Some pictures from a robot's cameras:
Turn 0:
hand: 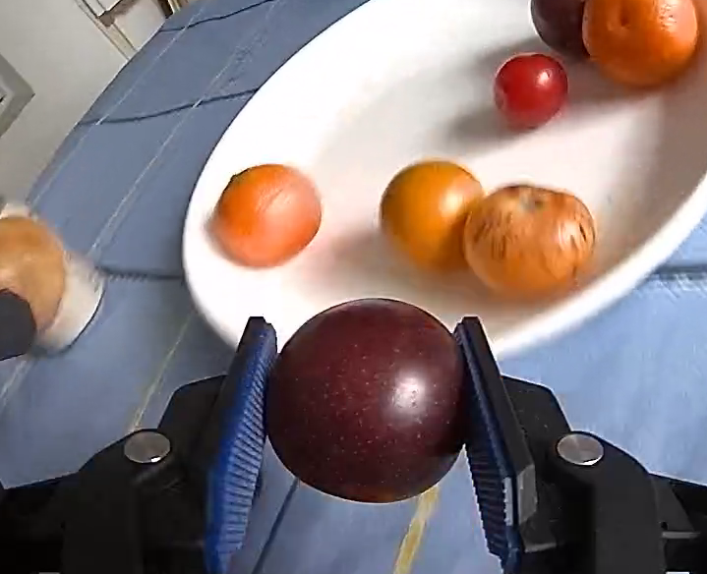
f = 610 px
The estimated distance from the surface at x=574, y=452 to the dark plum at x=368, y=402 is 37 mm.
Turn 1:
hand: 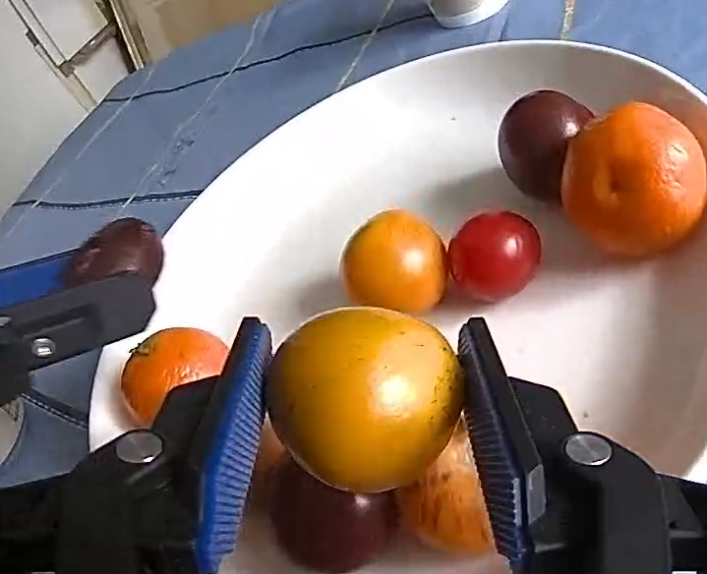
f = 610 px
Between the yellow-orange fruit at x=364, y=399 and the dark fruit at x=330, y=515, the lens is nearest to the yellow-orange fruit.
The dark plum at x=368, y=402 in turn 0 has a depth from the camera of 104 mm.
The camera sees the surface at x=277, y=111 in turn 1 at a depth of 411 mm.
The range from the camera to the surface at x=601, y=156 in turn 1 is 166 mm.
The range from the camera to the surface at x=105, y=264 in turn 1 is 176 mm.
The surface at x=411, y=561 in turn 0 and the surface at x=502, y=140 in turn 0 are 173 mm apart.
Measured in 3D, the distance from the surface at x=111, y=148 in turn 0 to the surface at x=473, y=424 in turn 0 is 501 mm.
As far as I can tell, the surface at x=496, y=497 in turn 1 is 86 mm from the camera.
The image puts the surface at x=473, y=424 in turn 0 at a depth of 103 mm.
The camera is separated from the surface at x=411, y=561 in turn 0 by 172 mm.
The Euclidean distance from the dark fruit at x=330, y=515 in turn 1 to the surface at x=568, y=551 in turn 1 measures 87 mm.
